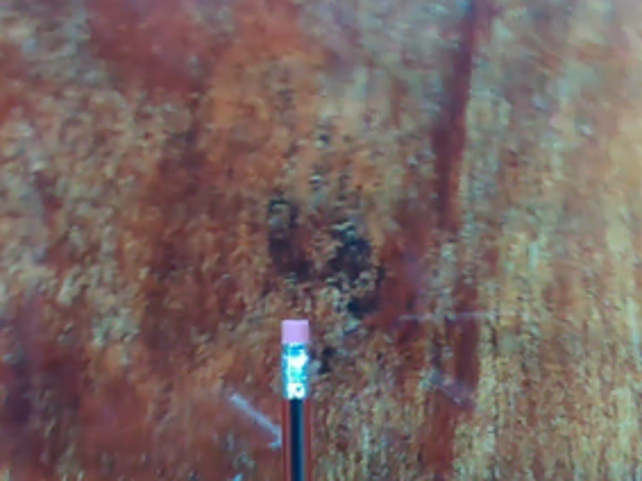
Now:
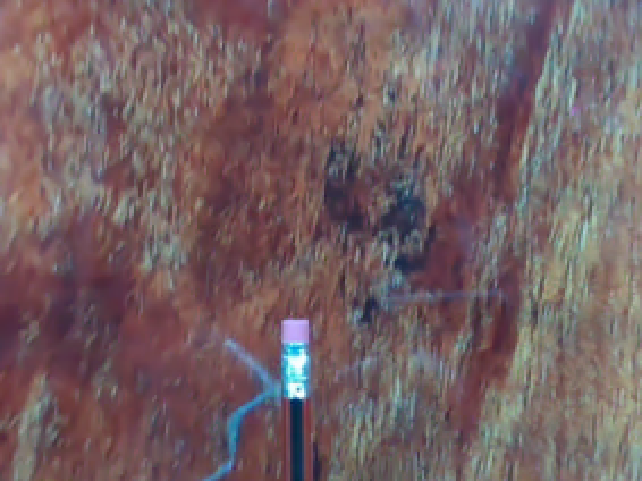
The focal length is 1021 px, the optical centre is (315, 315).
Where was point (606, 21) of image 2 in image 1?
[530, 37]
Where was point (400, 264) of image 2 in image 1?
[352, 308]
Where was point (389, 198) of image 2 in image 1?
[333, 242]
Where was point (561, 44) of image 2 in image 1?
[487, 66]
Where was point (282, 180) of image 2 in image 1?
[224, 237]
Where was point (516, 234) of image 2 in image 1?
[465, 262]
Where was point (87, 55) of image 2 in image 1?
[16, 136]
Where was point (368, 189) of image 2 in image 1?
[311, 235]
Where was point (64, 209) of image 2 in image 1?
[9, 296]
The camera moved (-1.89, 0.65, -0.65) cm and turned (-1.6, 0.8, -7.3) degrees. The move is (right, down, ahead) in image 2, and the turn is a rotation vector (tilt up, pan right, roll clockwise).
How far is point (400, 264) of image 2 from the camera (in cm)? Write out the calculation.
In image 1: (352, 308)
Lens distortion: small
Without the rotation = (352, 308) rotated by (1.6, -0.8, 7.3) degrees = (340, 283)
Parallax in x = 340 - 400 = -60 px
Pixels from centre = 340 - 315 = 25 px
Depth = (focal length × move right - pixels from centre × move ahead) / parallax = (1021 × (-1.89) - 25 × (-0.65)) / (-60) = (-1929.69 - (-16.25)) / (-60) = -1913.44 / (-60) = 31.9 cm
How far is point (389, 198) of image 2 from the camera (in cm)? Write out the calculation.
In image 1: (333, 242)
Lens distortion: small
Without the rotation = (333, 242) rotated by (1.6, -0.8, 7.3) degrees = (330, 215)
Parallax in x = 330 - 389 = -59 px
Pixels from centre = 330 - 315 = 15 px
Depth = (focal length × move right - pixels from centre × move ahead) / parallax = (1021 × (-1.89) - 15 × (-0.65)) / (-59) = (-1929.69 - (-9.75)) / (-59) = -1919.94 / (-59) = 32.5 cm
